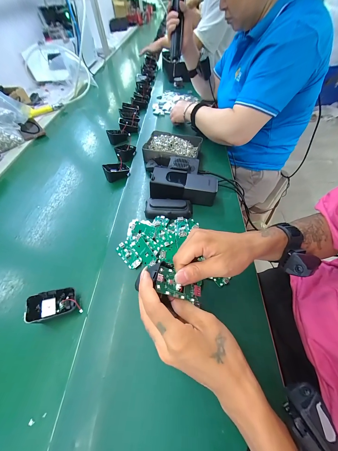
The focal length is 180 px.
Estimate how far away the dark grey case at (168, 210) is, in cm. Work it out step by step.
Opposite edges: (144, 209), (192, 210)
Actual size ≈ 11.0 cm
Size in the image = √((192 - 144)² + (210 - 209)²) = 48 px
Depth = focal length · actual size / size in the image = 180 · 11.0 / 48 = 41.2 cm
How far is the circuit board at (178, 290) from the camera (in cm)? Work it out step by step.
Opposite edges: (155, 279), (201, 293)
Actual size ≈ 6.0 cm
Size in the image = √((201 - 155)² + (293 - 279)²) = 48 px
Depth = focal length · actual size / size in the image = 180 · 6.0 / 48 = 22.5 cm
